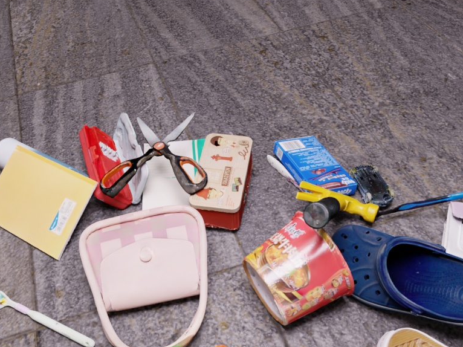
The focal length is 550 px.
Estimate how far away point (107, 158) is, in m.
0.975
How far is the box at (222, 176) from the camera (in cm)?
95.9
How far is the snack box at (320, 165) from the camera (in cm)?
99.7
